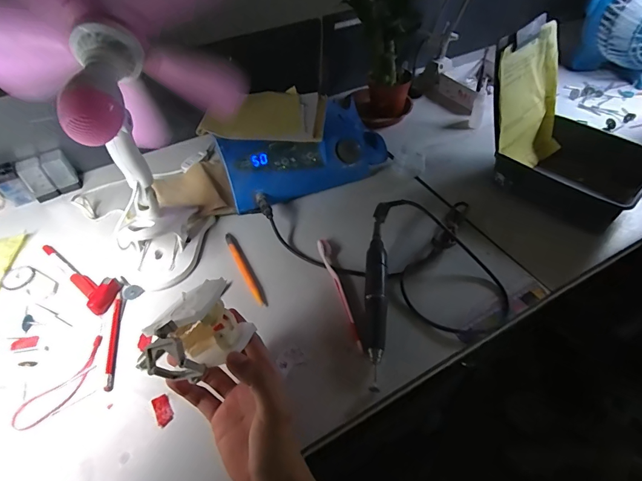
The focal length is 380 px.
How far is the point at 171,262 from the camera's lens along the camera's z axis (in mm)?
490

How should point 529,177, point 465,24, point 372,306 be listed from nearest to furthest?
point 372,306 < point 529,177 < point 465,24

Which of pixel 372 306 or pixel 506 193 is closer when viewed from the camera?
pixel 372 306

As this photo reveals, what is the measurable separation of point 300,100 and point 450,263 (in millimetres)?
354

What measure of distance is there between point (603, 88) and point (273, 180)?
714 millimetres

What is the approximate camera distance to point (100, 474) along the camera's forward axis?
1.144 feet

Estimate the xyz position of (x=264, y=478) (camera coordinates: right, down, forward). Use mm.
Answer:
(-44, 189, 302)

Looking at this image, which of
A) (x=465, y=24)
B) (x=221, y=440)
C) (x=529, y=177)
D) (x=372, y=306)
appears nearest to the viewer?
(x=221, y=440)

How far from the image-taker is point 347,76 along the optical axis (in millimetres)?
775

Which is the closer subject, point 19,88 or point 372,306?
point 372,306

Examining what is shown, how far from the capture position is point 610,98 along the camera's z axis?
760mm

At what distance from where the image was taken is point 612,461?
32.81 inches

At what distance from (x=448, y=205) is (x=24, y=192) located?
0.632 metres

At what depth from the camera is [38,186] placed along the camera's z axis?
56.5 cm

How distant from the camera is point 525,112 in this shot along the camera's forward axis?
1.825 feet

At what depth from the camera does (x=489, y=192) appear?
0.568 meters

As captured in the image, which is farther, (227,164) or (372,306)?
(227,164)

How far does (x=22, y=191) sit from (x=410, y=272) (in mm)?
578

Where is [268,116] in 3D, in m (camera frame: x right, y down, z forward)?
(-0.082, -0.193, 0.595)

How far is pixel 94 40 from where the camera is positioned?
36.8cm

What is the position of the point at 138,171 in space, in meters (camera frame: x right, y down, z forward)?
(-0.205, -0.077, 0.429)

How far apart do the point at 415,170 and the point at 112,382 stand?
0.502 metres

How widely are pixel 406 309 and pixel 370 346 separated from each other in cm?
6.9
